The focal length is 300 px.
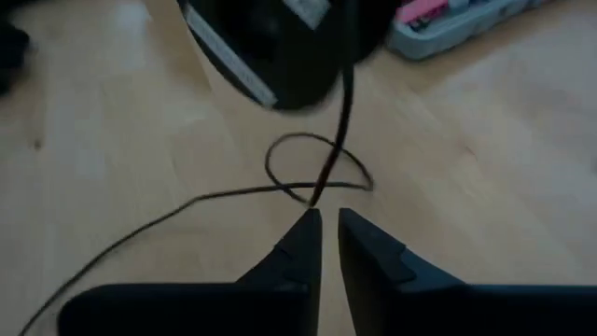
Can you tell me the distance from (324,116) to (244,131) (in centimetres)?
5.6

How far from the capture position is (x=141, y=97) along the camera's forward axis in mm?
238

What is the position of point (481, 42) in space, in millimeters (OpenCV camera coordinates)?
(142, -99, 235)

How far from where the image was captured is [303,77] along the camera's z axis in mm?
93

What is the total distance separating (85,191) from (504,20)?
34.1cm

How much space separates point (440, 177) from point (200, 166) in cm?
14.9

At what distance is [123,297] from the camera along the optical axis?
3.4 centimetres

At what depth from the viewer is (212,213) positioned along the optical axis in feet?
0.585

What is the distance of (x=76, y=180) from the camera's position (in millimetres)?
201

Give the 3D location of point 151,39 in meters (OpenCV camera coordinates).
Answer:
(-0.140, -0.121, 0.280)

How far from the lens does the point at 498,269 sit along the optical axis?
147mm

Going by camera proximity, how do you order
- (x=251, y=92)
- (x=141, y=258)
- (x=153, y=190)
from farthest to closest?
(x=153, y=190)
(x=141, y=258)
(x=251, y=92)

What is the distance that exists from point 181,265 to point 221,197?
4.4 centimetres

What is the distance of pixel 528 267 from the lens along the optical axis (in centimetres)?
14.6

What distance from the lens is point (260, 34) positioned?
92 mm

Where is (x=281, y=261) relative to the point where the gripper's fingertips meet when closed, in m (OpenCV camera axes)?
(-0.015, 0.002, -0.043)

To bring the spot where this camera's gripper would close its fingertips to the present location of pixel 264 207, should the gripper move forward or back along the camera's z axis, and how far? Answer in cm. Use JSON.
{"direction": "forward", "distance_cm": 6.8}

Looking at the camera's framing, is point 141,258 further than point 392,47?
No

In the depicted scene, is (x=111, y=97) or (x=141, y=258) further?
(x=111, y=97)

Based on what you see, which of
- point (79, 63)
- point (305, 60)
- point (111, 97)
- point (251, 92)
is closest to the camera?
point (305, 60)

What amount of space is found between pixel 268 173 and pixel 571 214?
168 millimetres

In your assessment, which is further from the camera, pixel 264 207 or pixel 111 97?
pixel 111 97

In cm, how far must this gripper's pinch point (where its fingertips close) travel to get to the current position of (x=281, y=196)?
7.4

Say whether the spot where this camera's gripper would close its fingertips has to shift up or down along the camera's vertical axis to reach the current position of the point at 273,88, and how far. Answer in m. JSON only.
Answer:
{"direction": "up", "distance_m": 0.046}

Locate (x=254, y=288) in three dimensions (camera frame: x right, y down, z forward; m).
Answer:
(-0.005, 0.014, 0.035)

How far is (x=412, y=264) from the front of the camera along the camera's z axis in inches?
2.58

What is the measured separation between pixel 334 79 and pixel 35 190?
0.724 ft
